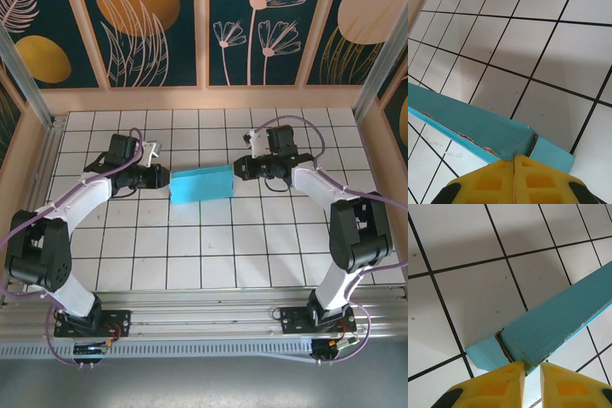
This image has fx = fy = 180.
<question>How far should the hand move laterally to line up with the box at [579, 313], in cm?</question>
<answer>3.1 centimetres right.</answer>
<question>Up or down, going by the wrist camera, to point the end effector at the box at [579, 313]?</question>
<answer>Up.</answer>
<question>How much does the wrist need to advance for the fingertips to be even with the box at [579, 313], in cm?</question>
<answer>3.2 centimetres.</answer>
